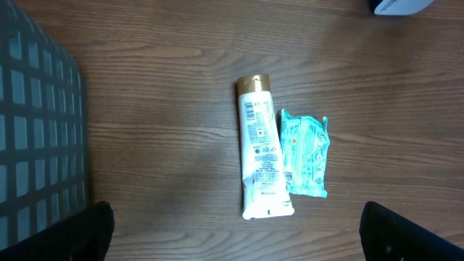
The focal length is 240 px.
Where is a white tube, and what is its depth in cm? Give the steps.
Pixel: (266, 198)
Endpoints: (254, 75), (268, 217)
Size in pixels = sqrt((268 - 254)^2 + (217 - 75)^2) = 143 px
Physical size ≈ 20.7 cm
Depth = focal length * physical size / size in pixels = 240 * 20.7 / 143 = 34.7 cm
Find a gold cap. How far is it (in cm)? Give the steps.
Pixel: (251, 83)
Endpoints: (237, 86), (269, 81)
Size in pixels = sqrt((269 - 237)^2 + (86 - 81)^2) = 32 px
Physical size ≈ 4.6 cm
Depth = focal length * physical size / size in pixels = 240 * 4.6 / 32 = 34.5 cm
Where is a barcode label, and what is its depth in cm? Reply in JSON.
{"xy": [249, 105], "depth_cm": 33.2}
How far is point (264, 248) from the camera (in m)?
0.370
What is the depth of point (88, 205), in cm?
32.3
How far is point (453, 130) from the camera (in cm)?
41.8
